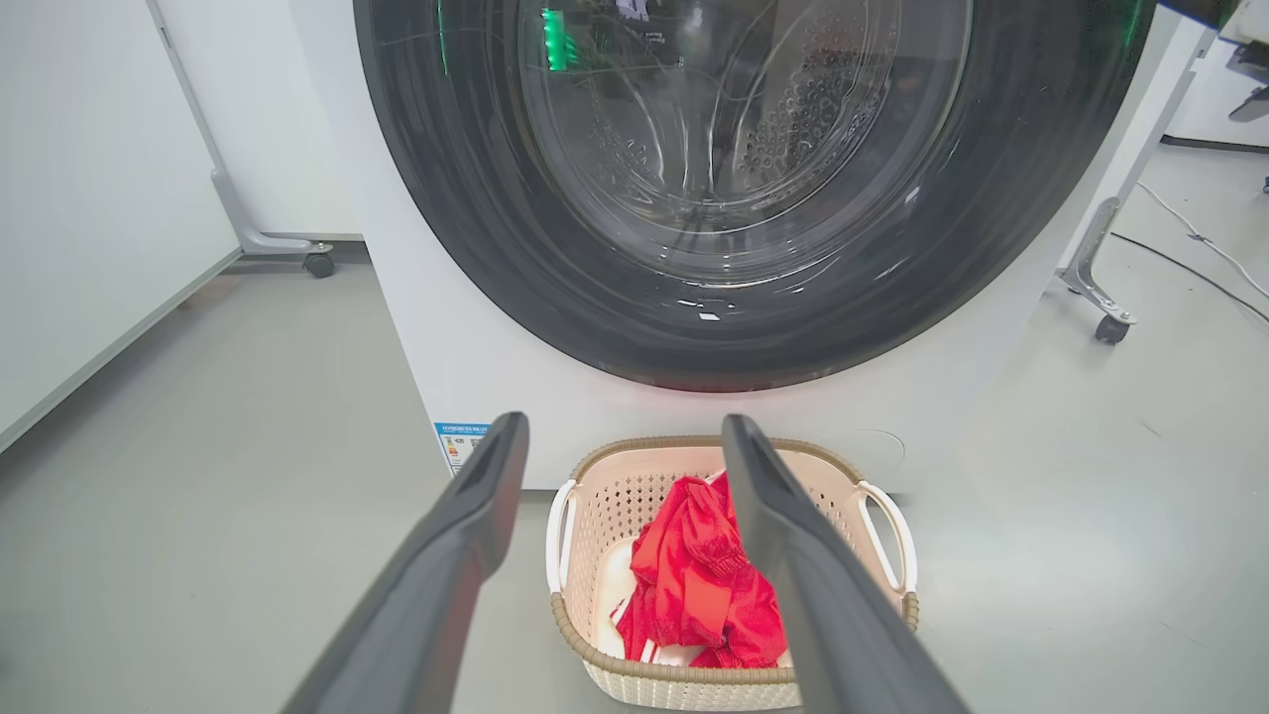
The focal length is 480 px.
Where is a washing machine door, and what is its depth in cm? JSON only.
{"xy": [516, 267], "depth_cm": 36.2}
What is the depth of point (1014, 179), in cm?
30.8
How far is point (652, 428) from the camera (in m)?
0.497
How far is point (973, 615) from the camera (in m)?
0.485
